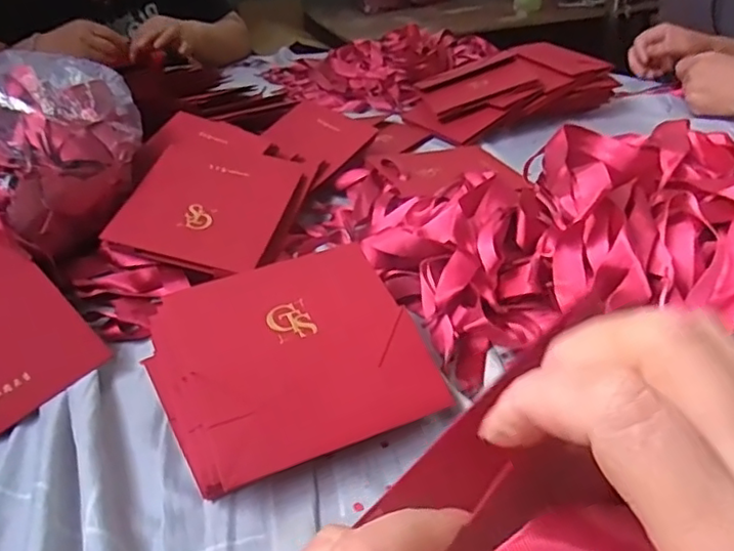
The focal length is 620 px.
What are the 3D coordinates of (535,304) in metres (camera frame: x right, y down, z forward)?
(0.120, 0.021, 0.445)

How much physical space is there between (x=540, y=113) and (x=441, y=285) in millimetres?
458

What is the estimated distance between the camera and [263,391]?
14.11 inches

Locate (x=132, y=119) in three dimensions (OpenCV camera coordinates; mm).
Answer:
(-245, -163, 644)

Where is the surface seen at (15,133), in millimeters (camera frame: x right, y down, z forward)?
(-296, -120, 516)

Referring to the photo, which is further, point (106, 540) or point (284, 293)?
point (284, 293)

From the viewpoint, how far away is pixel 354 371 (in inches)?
14.63

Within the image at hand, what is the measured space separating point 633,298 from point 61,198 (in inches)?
18.06

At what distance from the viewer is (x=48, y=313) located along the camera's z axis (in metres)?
0.44

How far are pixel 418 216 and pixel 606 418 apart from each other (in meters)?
0.36

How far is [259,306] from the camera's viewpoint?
39.9cm

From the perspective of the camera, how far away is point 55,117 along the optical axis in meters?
0.54

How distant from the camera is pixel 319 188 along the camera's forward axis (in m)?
0.67

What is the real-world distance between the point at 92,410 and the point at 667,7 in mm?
1584

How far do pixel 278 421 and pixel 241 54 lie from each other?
102.7cm

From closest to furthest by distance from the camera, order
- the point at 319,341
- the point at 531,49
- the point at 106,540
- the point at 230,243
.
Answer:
the point at 106,540
the point at 319,341
the point at 230,243
the point at 531,49

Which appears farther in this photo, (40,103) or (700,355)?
(40,103)

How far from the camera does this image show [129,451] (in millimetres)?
382

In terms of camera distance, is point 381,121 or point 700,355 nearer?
point 700,355

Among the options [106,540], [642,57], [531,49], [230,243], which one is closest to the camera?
[106,540]

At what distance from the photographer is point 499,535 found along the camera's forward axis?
0.574ft

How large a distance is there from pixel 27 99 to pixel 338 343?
1.273 feet

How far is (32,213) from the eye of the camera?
1.670ft
